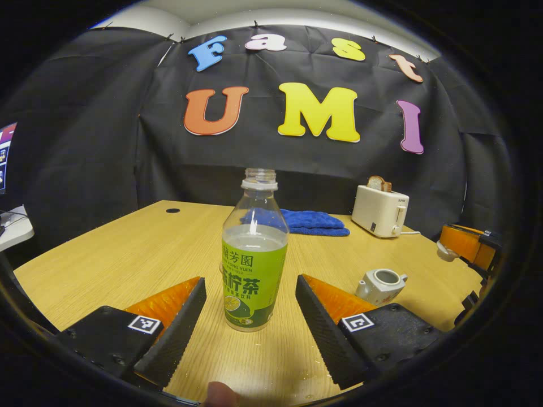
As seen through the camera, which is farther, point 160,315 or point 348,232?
point 348,232

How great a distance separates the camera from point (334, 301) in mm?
97

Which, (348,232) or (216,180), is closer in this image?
(348,232)

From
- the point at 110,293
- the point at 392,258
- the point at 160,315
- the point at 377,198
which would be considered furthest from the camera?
the point at 377,198

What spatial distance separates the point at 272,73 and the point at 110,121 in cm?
72.8

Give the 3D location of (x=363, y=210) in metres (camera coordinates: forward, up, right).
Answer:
(0.515, -0.021, 0.292)

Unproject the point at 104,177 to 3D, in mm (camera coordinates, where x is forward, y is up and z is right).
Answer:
(509, 132, -690)

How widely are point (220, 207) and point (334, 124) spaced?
55.2 centimetres

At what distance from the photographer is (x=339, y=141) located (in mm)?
593

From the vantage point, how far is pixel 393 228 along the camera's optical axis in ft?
1.392

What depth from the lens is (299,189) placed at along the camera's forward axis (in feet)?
2.074

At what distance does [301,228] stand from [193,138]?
0.546m

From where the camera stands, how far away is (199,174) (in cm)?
64.4

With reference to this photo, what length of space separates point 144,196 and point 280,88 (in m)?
0.785

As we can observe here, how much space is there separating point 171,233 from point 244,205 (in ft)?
1.114

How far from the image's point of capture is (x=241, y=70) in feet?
1.800

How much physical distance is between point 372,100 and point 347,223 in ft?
1.921

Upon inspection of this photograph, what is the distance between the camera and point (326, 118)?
1.896ft

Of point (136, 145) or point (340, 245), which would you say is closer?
point (340, 245)

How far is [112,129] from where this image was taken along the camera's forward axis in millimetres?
488

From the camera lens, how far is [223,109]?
0.591m

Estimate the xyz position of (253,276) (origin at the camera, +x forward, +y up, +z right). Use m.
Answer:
(0.125, -0.062, -0.012)

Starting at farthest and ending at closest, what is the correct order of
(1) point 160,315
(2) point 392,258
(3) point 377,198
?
(3) point 377,198, (2) point 392,258, (1) point 160,315
